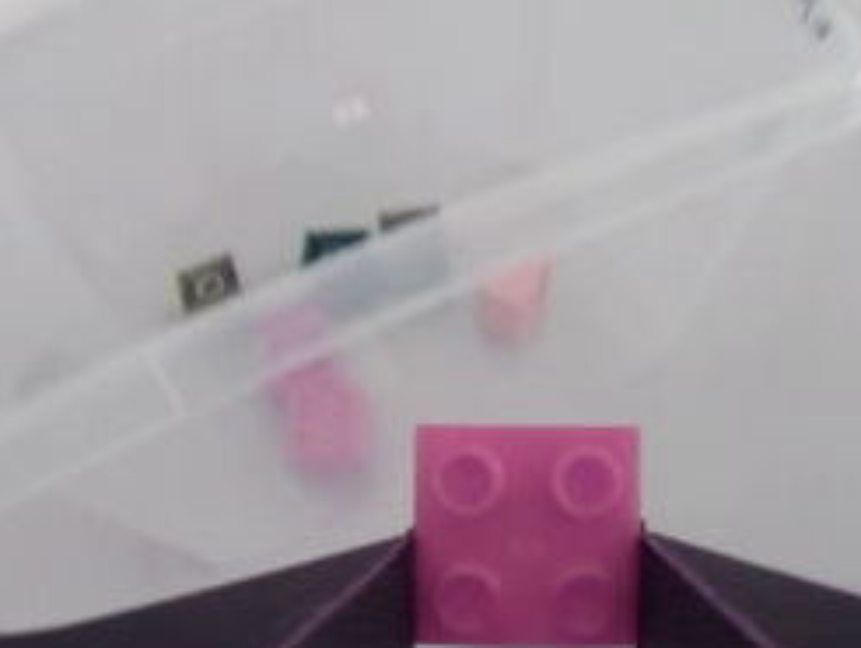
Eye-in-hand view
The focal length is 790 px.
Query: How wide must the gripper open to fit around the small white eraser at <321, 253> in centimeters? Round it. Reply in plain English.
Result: I can't find the small white eraser in this picture.
Query: Does this frame include the pink brick? Answer yes or no.
Result: Yes
